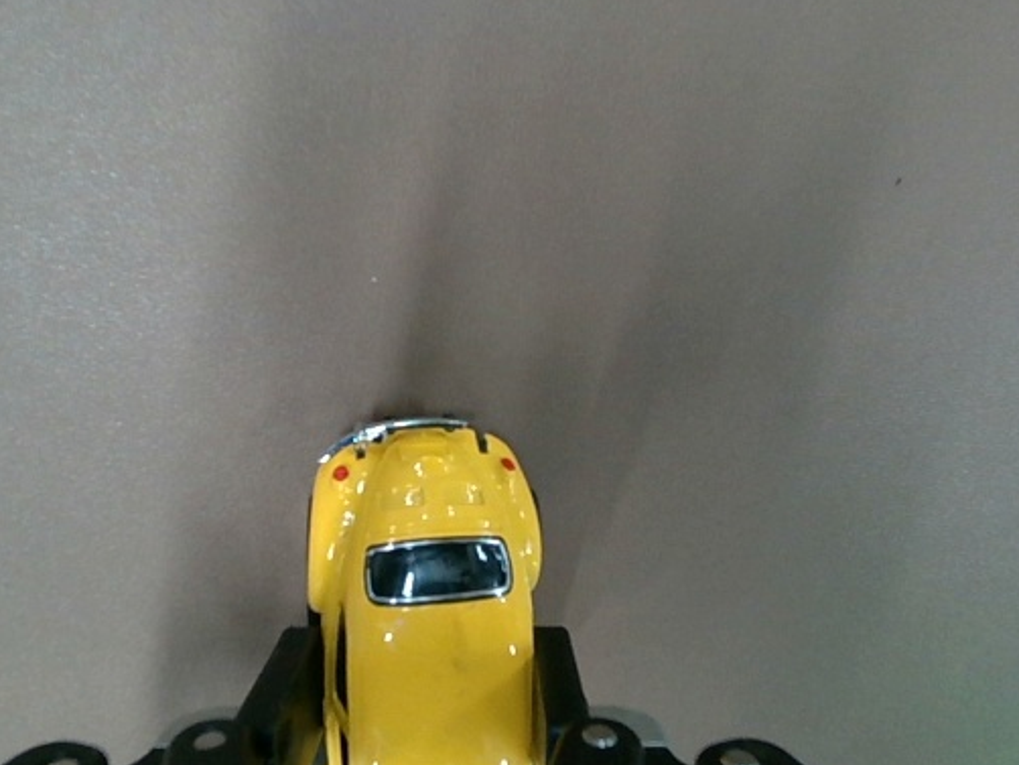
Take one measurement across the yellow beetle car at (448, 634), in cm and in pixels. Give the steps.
Actual size: about 3.6 cm
Edges: (324, 636), (533, 634)
Size in the image = sqrt((533 - 324)^2 + (636 - 634)^2) = 209 px
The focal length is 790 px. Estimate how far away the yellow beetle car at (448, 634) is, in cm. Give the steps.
Depth = focal length * actual size / size in the image = 790 * 3.6 / 209 = 13.6 cm
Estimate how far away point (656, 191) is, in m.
0.164
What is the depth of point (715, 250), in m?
0.169
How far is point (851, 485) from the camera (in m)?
0.186
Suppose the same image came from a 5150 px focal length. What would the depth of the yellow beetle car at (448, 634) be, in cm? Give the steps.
Depth = focal length * actual size / size in the image = 5150 * 3.6 / 209 = 88.7 cm
